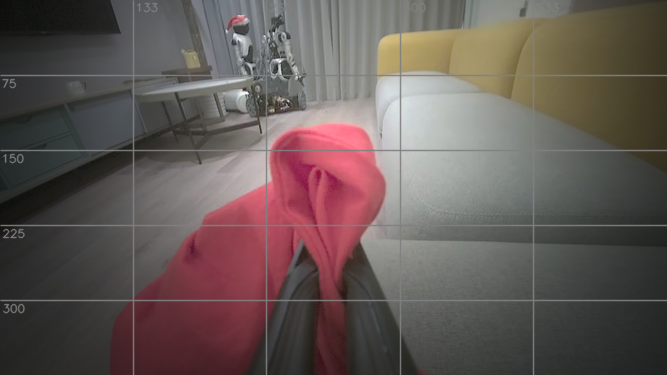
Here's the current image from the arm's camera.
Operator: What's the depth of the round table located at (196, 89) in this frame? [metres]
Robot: 1.61
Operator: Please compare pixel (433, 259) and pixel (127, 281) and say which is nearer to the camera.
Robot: pixel (433, 259)
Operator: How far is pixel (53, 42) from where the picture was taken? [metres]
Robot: 1.65
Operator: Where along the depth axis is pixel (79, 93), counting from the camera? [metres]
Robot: 1.60
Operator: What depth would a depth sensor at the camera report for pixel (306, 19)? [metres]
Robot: 3.21
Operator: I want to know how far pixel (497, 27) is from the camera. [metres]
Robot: 1.52
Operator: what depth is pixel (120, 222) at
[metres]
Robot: 1.17
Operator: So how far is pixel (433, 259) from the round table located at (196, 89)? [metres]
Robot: 1.74
